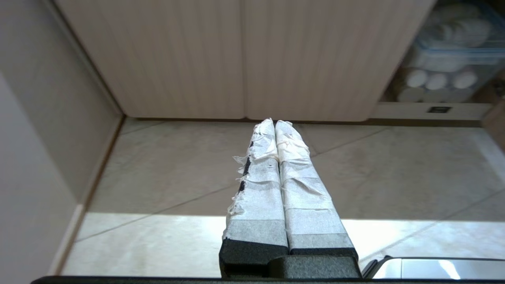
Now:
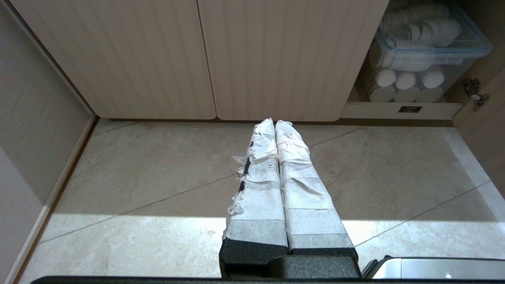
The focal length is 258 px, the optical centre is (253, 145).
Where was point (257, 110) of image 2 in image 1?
[285, 111]
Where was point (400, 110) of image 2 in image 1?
[428, 110]
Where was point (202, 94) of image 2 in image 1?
[234, 94]
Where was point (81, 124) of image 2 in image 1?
[110, 123]
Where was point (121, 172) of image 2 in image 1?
[151, 171]
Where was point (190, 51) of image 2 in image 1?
[228, 51]
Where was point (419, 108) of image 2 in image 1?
[448, 108]
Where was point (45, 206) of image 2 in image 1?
[80, 204]
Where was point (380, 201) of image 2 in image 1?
[412, 201]
